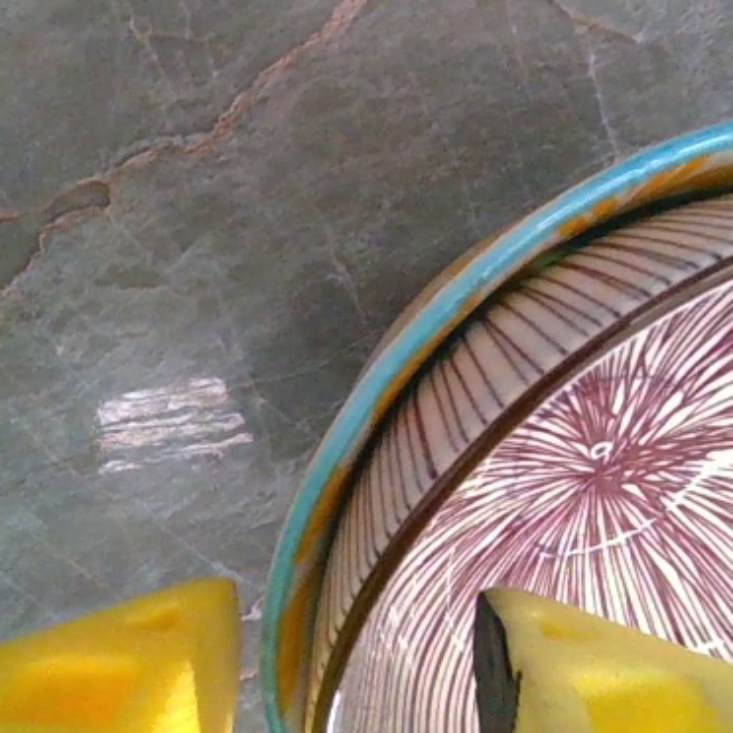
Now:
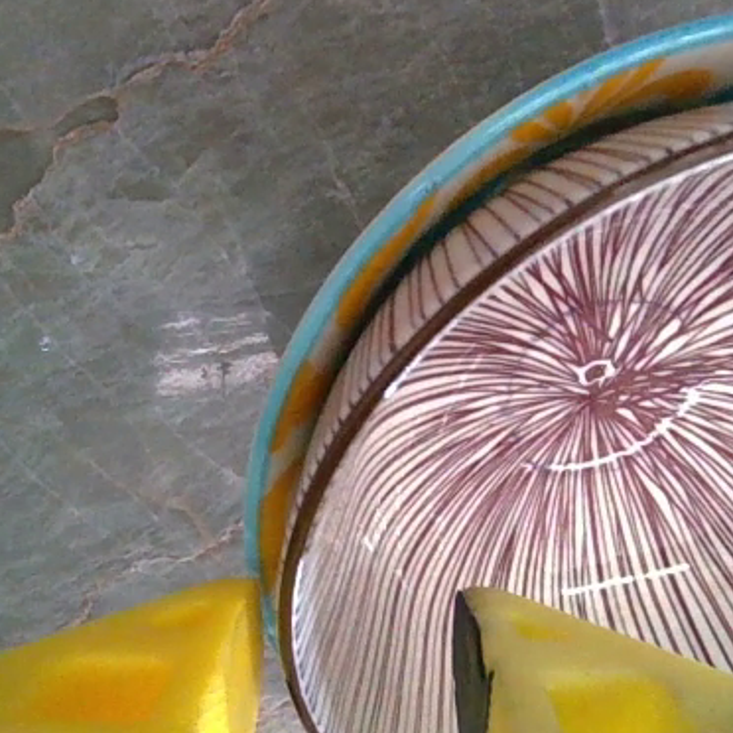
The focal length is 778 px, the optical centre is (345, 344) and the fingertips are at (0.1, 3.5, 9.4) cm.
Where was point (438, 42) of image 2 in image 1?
[440, 125]
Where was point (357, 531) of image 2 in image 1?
[374, 631]
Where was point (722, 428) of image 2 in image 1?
[730, 499]
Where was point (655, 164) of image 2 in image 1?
[702, 272]
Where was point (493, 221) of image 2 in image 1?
[527, 329]
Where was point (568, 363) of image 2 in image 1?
[573, 442]
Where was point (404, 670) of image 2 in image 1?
out of view
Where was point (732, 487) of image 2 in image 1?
out of view
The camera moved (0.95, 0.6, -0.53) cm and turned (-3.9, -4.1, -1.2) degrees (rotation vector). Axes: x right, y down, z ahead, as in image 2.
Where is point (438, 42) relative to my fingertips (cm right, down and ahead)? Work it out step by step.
In image 1: (440, 125)
Lens distortion: small
Corrected for the turn = (440, 125) rotated by (3.9, 4.1, 1.2) degrees = (505, 66)
Parallax in x = 505 - 438 = 67 px
Pixels from centre = 505 - 345 = 160 px
Depth = (focal length * move right - pixels from centre * move ahead) / parallax = (778 * 0.95 - 160 * (-0.53)) / 67 = (739.1 - (-84.8)) / 67 = 823.9 / 67 = 12.3 cm
Right of the camera = (x - centre x) * depth / focal length = (438 - 345) * 12.3 / 778 = 1.5 cm
Down from the camera = (y - centre y) * depth / focal length = (42 - 344) * 12.3 / 778 = -4.8 cm
Offset = (right, down, depth) - fingertips = (1.5, -4.8, 12.3) - (0.1, 3.5, 9.4) = (1.4, -8.3, 2.9) cm
Is that point where the fingertips would close? no
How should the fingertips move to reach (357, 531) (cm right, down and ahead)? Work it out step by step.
In image 1: (374, 631)
Lens distortion: small
Corrected for the turn = (374, 631) rotated by (3.9, 4.1, 1.2) degrees = (423, 575)
Parallax in x = 423 - 357 = 66 px
Pixels from centre = 423 - 345 = 78 px
Depth = (focal length * move right - pixels from centre * move ahead) / parallax = (778 * 0.95 - 78 * (-0.53)) / 66 = (739.1 - (-41.34)) / 66 = 780.44 / 66 = 11.8 cm
Right of the camera = (x - centre x) * depth / focal length = (357 - 345) * 11.8 / 778 = 0.2 cm
Down from the camera = (y - centre y) * depth / focal length = (531 - 344) * 11.8 / 778 = 2.8 cm
Offset = (right, down, depth) - fingertips = (0.2, 2.8, 11.8) - (0.1, 3.5, 9.4) = (0.1, -0.7, 2.4) cm
Is that point where the fingertips would close? no
